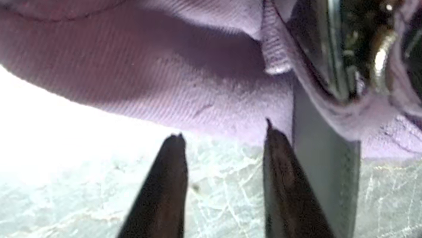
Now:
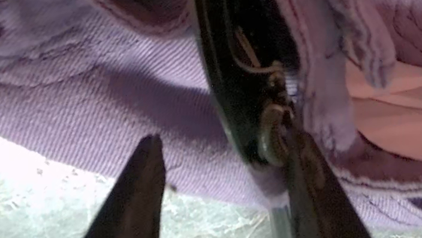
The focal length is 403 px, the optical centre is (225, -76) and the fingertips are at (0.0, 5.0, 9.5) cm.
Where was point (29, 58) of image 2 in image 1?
out of view
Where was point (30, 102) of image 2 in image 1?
[55, 37]
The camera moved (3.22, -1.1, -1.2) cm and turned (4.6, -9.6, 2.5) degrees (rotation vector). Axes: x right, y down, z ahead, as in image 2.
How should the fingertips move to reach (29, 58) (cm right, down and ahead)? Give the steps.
Match in image 1: out of view, so can't triangulate
Depth ~ 11.7 cm
Right of the camera ~ -5.7 cm
Down from the camera ~ 3.6 cm
Offset = (right, down, depth) - fingertips = (-5.7, 3.6, 11.7) - (0.0, 5.0, 9.5) = (-5.7, -1.4, 2.2) cm
Would closing now pinch that exact spot? no
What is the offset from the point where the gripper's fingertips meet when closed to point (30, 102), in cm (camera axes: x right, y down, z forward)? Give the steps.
Match in image 1: (55, 37)
Lens distortion: small
With the camera's turn undone = (55, 37) rotated by (-4.6, 9.6, -2.5) degrees = (132, 71)
Disparity in x = 132 - 30 = 102 px
Pixels from centre = 132 - 225 = -93 px
Depth = (focal length * move right - pixels from centre * move ahead) / disparity = (403 * 3.22 - (-93) * (-1.2)) / 102 = (1297.66 - 111.6) / 102 = 1186.06 / 102 = 11.6 cm
Right of the camera ~ -5.7 cm
Down from the camera ~ 4.8 cm
Offset = (right, down, depth) - fingertips = (-5.7, 4.8, 11.6) - (0.0, 5.0, 9.5) = (-5.7, -0.2, 2.1) cm
Would closing now pinch that exact spot? no
